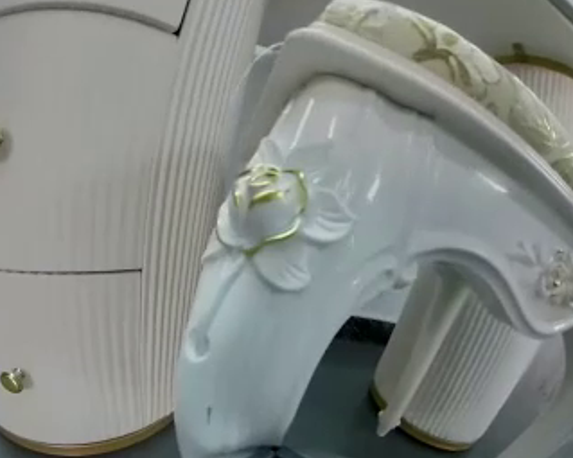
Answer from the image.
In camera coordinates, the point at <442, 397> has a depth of 41.3 centimetres.
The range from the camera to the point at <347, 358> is 64.7 centimetres.
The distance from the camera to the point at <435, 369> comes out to 42.8 centimetres.
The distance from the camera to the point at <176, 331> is 30.8 centimetres.
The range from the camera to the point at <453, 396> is 40.9 centimetres.
